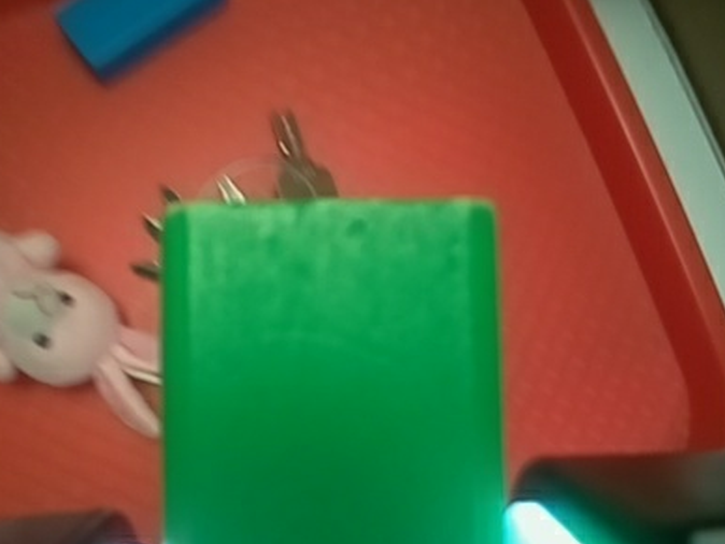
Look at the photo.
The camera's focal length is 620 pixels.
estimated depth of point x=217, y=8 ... 24cm.
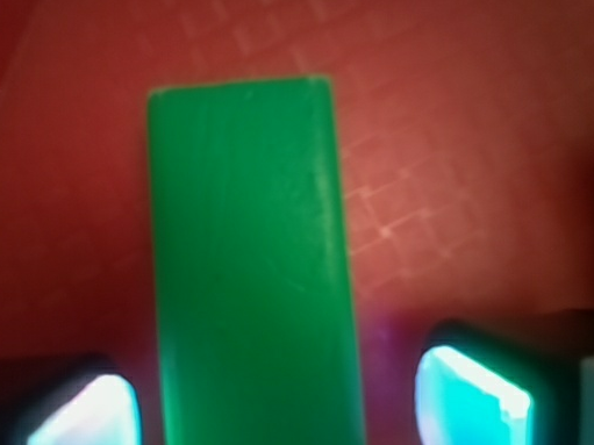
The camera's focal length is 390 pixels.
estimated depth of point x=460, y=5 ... 8cm.
